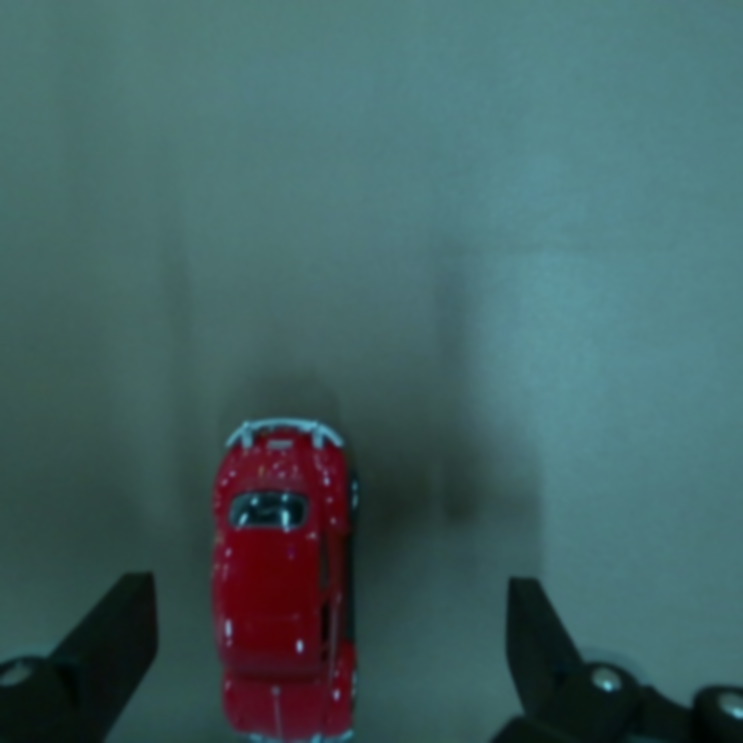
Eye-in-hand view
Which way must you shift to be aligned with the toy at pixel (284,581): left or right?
Left.
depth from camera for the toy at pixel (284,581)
6.7 inches.
